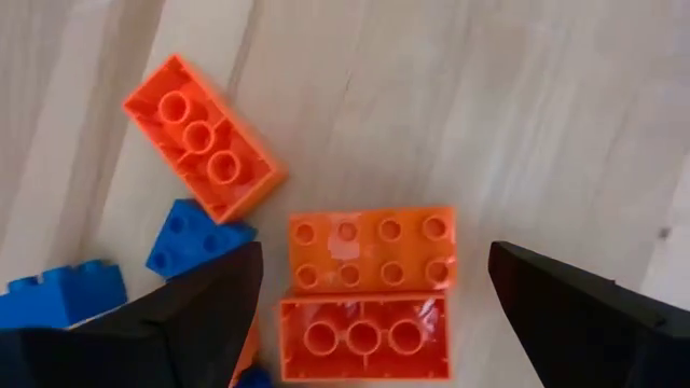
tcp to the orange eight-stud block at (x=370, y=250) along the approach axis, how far The orange eight-stud block at (x=370, y=250): 1.8 cm.
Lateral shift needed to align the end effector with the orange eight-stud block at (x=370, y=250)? 0.3 cm left, more or less.
